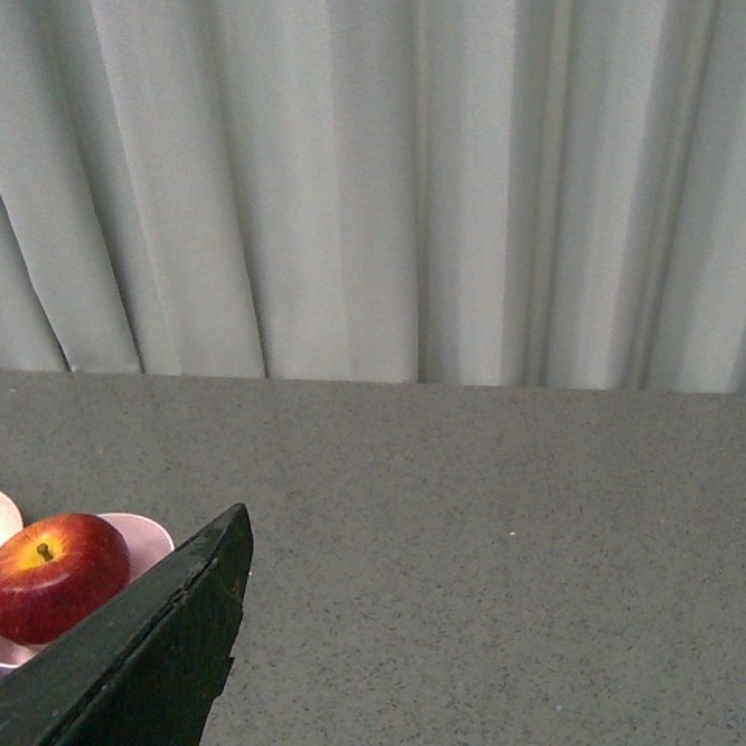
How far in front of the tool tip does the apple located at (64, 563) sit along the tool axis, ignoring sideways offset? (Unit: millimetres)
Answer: 185 millimetres.
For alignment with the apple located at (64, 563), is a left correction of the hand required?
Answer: Yes.
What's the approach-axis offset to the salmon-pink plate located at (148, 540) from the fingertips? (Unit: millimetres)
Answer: 247 millimetres.
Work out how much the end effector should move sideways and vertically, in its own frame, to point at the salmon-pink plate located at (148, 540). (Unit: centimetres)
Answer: Left: 22.0 centimetres, then down: 24.9 centimetres.
